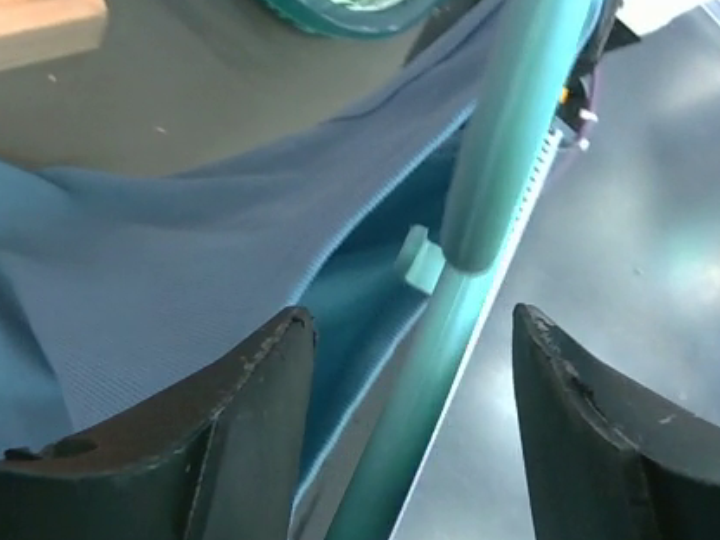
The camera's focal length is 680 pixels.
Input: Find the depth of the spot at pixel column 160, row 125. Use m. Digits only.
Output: 0.465
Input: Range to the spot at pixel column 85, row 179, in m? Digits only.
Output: 0.403
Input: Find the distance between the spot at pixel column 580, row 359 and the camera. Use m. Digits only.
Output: 0.108
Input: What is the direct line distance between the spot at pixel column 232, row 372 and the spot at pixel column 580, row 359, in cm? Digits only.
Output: 5.5
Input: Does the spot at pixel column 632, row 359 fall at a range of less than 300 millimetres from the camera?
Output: nope
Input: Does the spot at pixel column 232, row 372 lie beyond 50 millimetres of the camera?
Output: yep
